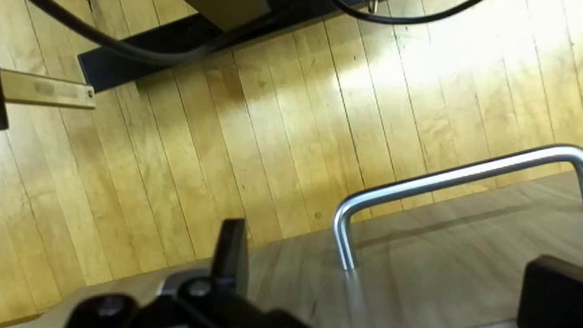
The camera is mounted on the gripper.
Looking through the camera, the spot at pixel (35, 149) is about 97.0 cm away.
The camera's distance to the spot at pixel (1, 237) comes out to 99.5 cm.
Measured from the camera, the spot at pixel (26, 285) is 99.9 cm away.
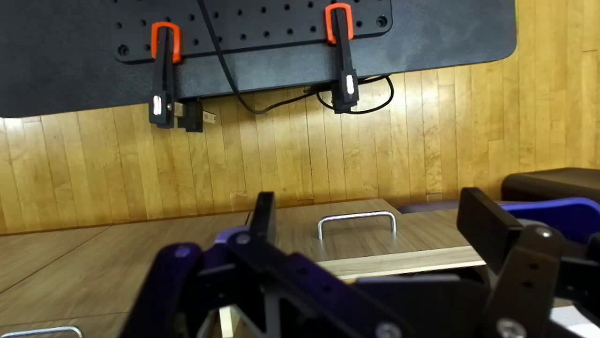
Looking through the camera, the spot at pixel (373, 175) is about 120.0 cm away.
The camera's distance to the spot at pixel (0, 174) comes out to 113.9 cm.
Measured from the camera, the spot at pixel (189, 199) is 117.4 cm away.
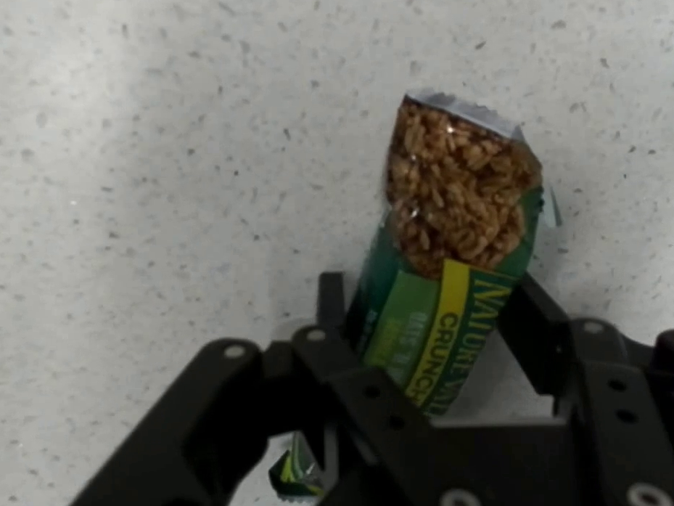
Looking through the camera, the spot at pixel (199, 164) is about 14.6 cm away.
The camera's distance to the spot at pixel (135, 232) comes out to 15.1 cm.
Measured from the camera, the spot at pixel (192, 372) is 10.8 cm away.
